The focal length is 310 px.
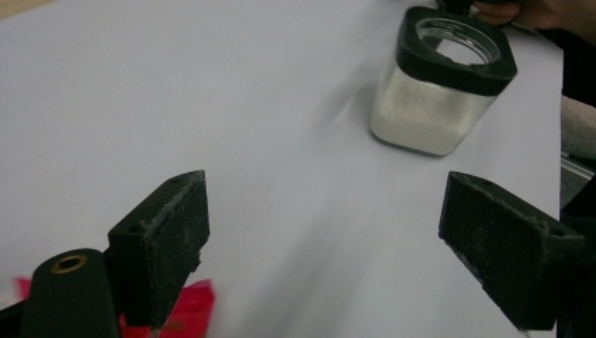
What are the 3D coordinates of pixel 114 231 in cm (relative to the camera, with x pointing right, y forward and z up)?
(-3.9, 6.4, -1.3)

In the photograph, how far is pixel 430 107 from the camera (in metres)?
0.21

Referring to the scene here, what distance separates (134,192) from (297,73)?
18.1 centimetres

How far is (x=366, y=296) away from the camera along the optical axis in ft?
0.58

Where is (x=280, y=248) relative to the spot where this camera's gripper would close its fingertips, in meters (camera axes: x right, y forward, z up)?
(-0.020, 0.074, -0.041)

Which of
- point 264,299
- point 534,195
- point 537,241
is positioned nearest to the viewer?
point 537,241

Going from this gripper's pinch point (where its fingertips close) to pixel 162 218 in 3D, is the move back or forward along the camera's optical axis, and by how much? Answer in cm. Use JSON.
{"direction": "back", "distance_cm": 4.3}

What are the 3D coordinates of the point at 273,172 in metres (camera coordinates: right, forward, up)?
(-0.018, 0.224, -0.002)

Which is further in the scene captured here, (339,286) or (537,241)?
(339,286)

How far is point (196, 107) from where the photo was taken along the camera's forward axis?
0.26m

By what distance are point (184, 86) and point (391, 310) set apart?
239 mm

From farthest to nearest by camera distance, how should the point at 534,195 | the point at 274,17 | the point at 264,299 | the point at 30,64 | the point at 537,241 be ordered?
the point at 274,17, the point at 30,64, the point at 534,195, the point at 264,299, the point at 537,241

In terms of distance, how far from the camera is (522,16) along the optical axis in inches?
14.86

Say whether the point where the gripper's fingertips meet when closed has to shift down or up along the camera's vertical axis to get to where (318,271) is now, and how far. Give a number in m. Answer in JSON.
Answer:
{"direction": "down", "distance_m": 0.053}

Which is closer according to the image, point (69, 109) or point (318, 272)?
point (318, 272)

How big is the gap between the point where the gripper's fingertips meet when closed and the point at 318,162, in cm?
12.0

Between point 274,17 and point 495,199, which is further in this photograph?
point 274,17

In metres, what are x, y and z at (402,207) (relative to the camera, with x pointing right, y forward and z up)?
(0.074, 0.217, -0.027)

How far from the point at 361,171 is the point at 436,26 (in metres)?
0.12

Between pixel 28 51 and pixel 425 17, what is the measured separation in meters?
0.34

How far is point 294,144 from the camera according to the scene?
0.24m

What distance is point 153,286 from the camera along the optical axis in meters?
0.07

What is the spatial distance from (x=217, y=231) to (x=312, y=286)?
6.7cm

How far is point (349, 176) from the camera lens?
22.7 centimetres

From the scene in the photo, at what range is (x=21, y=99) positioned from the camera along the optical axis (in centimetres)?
24.3

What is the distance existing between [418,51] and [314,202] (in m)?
0.12

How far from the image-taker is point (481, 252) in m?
0.08
